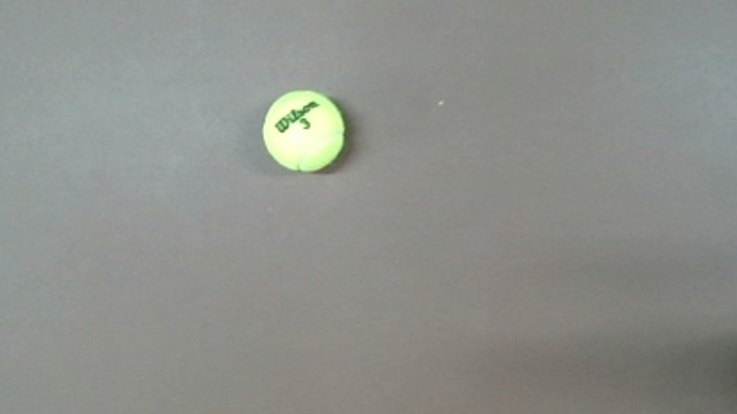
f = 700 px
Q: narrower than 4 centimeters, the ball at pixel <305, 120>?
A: no
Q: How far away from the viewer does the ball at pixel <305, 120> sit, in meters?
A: 0.574
